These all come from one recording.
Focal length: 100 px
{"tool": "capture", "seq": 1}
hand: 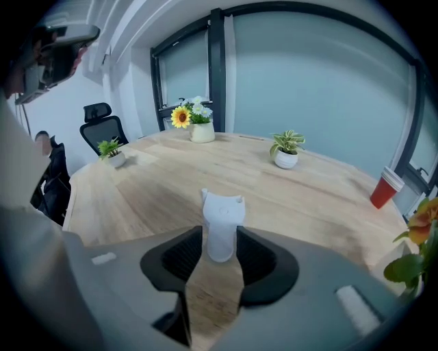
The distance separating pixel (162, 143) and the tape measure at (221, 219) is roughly 0.460 metres.
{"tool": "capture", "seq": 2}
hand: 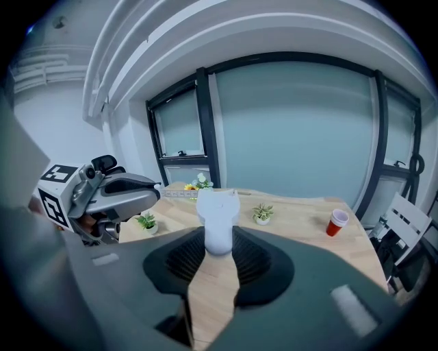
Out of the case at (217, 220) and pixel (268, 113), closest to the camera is the case at (217, 220).
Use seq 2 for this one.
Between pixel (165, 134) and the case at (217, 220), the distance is 1.481 metres.
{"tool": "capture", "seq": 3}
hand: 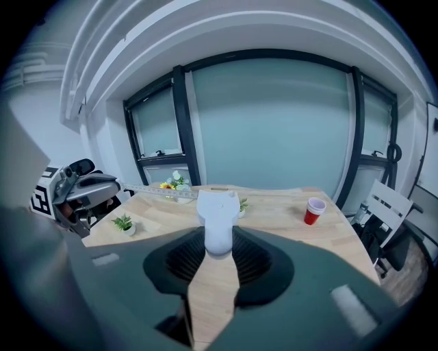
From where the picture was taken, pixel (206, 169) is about 1.097 metres away.
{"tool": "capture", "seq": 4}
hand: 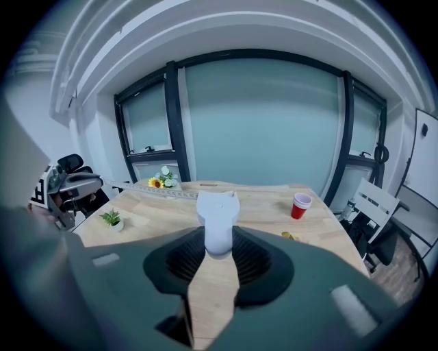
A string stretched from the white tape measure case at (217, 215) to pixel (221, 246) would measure 0.034 metres.
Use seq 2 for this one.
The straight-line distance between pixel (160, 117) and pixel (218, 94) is 0.864 metres.
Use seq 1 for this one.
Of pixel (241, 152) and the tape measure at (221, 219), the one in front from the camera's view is the tape measure at (221, 219).
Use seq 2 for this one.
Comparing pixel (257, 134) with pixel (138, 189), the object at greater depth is pixel (257, 134).
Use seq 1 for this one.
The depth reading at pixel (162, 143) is 0.431 metres.
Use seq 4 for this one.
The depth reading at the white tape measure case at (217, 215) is 0.113 metres.
